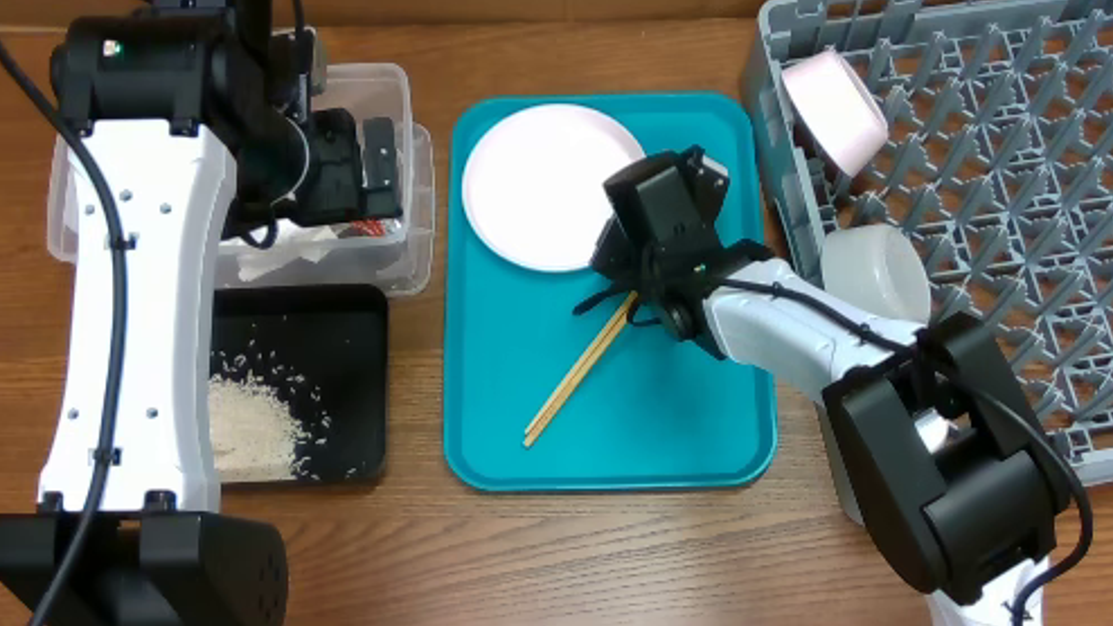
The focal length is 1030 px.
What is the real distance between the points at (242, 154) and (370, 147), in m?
0.162
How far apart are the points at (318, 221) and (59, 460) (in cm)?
27.3
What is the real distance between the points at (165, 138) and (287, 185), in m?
0.157
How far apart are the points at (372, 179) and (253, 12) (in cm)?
13.4
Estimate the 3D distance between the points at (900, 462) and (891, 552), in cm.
7.1
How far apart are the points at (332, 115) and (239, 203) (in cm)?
8.1
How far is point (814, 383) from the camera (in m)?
0.614
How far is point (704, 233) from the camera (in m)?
0.768
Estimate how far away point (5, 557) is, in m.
0.423
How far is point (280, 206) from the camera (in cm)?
64.0
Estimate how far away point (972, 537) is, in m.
0.530
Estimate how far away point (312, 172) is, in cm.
63.9
